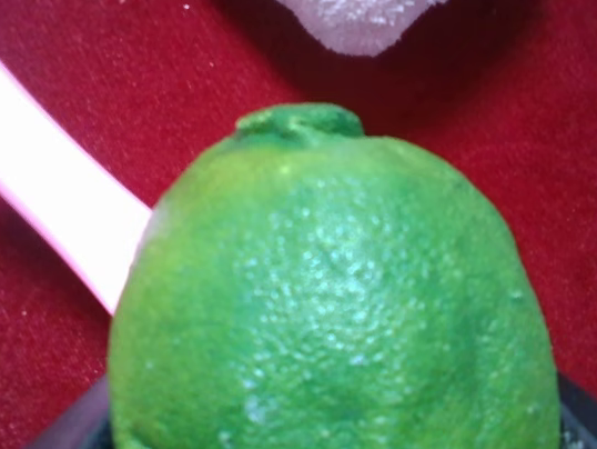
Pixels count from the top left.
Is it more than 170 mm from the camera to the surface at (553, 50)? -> Yes
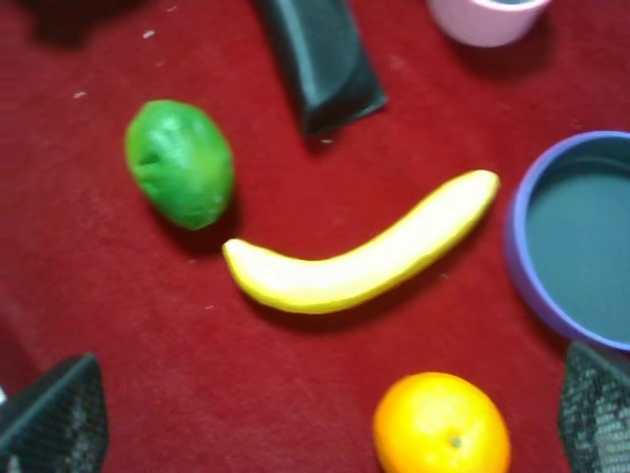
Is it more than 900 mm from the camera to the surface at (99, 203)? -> No
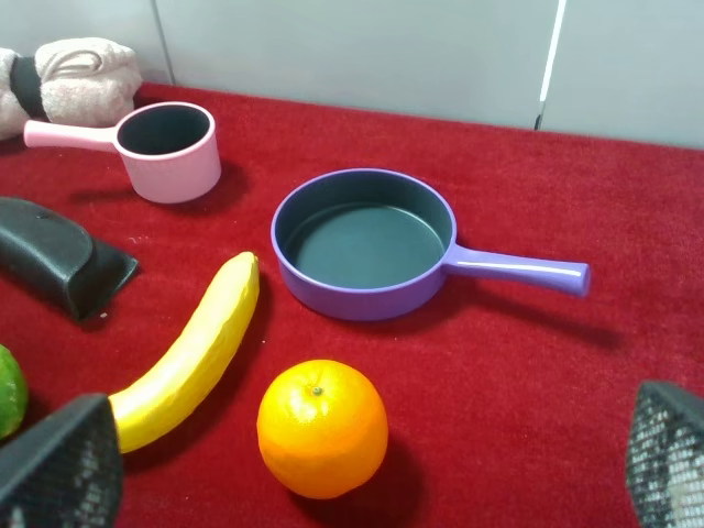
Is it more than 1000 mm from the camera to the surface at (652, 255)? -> No
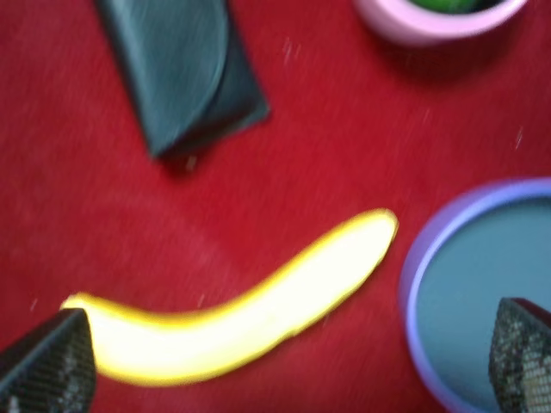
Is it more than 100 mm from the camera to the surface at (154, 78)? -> Yes
